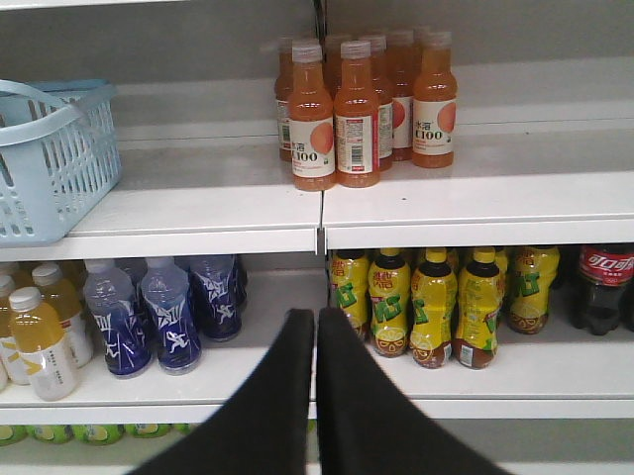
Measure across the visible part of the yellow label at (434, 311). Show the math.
Real span ≈ 5.4 cm
Opposite edges: (414, 309), (450, 313)
Apparent span = √((450 - 414)² + (313 - 309)²) = 36 px
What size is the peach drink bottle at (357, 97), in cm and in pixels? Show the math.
Real span ≈ 19.7 cm
Opposite edges: (357, 41), (357, 187)
Apparent span = 187 - 41 = 146 px
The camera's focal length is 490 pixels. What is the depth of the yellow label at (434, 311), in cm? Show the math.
Depth = focal length · real span / apparent span = 490 · 5.4 / 36 = 73.5 cm
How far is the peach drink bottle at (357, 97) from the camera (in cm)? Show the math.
Depth = focal length · real span / apparent span = 490 · 19.7 / 146 = 66.1 cm
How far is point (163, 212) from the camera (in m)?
0.67
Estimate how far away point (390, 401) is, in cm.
7.8
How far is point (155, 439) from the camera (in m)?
1.00
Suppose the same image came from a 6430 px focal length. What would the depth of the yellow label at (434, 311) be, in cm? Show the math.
Depth = focal length · real span / apparent span = 6430 · 5.4 / 36 = 964.5 cm
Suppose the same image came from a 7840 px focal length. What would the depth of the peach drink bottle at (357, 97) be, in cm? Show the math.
Depth = focal length · real span / apparent span = 7840 · 19.7 / 146 = 1057.9 cm
